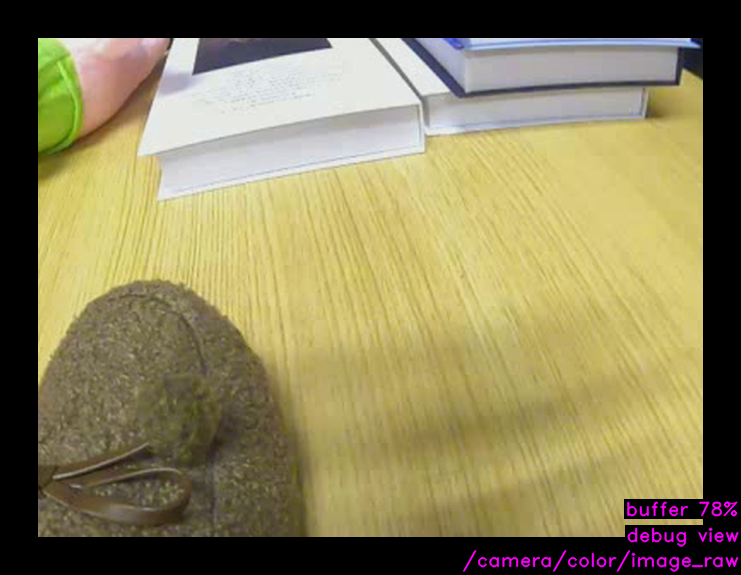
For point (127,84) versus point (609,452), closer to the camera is point (609,452).
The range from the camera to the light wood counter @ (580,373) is 0.201m.
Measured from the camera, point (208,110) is 0.320m away.
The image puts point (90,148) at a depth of 0.380m.
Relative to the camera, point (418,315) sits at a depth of 0.230m.
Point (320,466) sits 0.181m from the camera.
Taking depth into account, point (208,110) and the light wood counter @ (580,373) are 0.267m apart.
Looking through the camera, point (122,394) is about 0.138m away.
